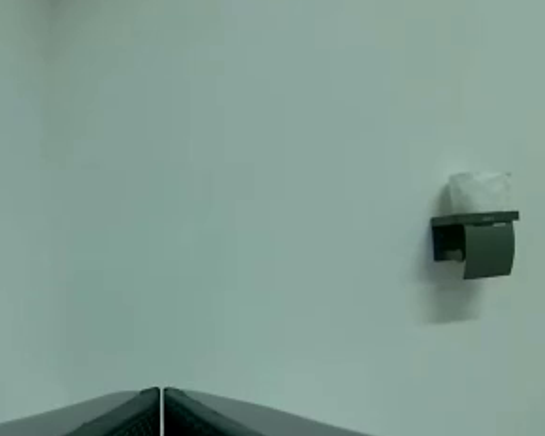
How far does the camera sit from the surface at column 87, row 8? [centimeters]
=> About 77.2 centimeters.
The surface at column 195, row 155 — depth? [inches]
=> About 28.1 inches.
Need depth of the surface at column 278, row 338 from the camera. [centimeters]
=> About 66.9 centimeters.
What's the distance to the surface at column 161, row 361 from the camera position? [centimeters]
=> About 66.1 centimeters.
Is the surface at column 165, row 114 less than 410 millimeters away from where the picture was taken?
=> No.
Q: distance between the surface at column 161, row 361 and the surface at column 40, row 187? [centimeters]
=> About 64.2 centimeters.
